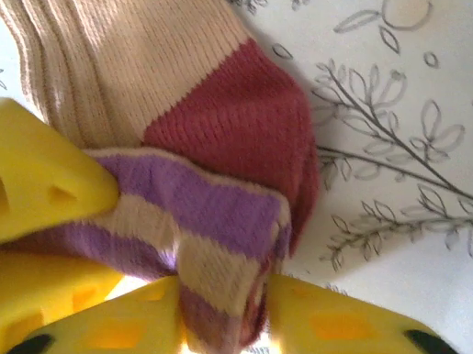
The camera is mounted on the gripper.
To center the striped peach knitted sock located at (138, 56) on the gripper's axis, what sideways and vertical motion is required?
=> left: 2.5 cm; up: 5.5 cm
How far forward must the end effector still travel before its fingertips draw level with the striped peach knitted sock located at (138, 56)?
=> 3.4 cm
